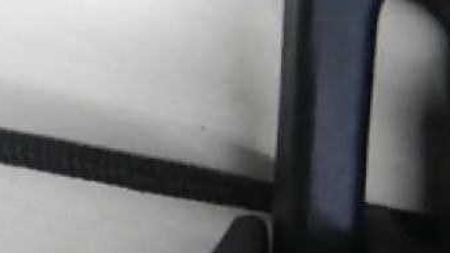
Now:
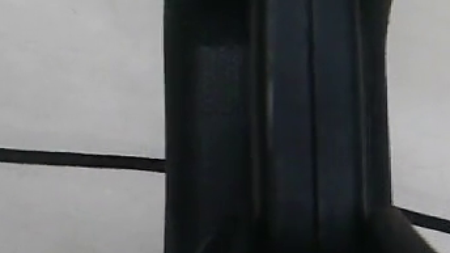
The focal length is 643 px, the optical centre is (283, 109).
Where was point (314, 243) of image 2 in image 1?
moved
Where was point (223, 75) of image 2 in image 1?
moved
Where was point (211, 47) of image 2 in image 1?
moved
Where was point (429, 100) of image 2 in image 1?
out of view
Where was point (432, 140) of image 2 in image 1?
out of view
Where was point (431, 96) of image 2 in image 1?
out of view
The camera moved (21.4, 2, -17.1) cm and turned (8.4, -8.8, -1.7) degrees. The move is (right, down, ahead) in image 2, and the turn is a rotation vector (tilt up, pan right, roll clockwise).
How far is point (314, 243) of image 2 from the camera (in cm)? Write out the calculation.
In image 1: it moved, so can't triangulate
Depth by eye ~ 11.1 cm
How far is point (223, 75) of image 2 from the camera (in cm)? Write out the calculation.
In image 1: it moved, so can't triangulate
Depth by eye ~ 14.3 cm
